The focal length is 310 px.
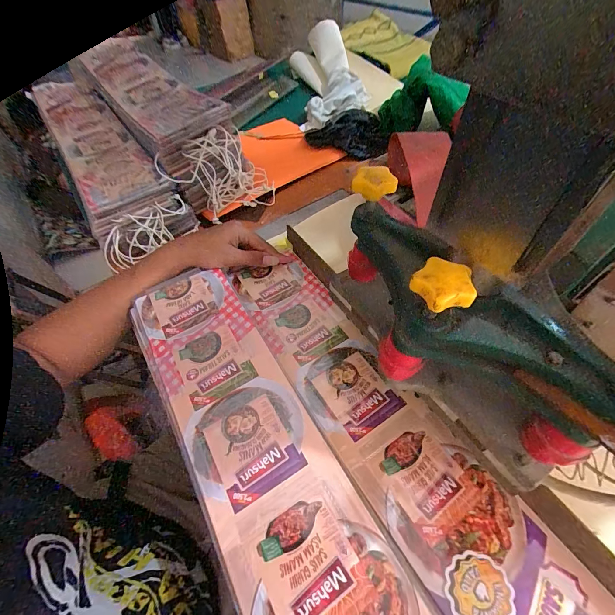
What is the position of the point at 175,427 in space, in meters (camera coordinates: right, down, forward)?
(-0.141, 0.128, 0.331)

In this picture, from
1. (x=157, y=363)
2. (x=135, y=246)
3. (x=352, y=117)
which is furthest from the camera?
(x=352, y=117)

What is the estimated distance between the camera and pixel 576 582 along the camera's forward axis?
0.266 m

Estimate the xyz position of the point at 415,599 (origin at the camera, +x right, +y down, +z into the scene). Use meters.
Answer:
(0.083, 0.223, 0.237)

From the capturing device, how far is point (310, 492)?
0.287 meters

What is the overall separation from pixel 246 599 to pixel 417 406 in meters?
0.238

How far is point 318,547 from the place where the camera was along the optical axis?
0.262 metres

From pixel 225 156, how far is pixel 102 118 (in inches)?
16.04

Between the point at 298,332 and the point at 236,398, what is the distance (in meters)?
0.125

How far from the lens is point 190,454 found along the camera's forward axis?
31.6cm

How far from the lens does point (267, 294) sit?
1.554 feet

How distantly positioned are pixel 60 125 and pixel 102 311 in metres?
0.554

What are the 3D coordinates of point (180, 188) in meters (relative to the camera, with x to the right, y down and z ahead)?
(-0.223, -0.208, 0.545)

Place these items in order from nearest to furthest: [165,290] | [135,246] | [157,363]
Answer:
[157,363], [165,290], [135,246]

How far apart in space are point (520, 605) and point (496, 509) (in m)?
0.067

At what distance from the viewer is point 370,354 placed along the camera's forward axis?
0.402m

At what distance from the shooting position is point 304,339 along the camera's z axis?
1.385ft

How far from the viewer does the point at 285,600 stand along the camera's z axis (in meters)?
0.244

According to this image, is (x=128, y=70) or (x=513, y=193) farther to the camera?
(x=128, y=70)

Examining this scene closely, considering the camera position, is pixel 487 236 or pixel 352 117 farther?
pixel 352 117

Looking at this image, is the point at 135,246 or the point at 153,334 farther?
the point at 135,246

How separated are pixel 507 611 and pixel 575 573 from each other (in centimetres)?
7.2

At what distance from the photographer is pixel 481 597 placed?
0.856ft
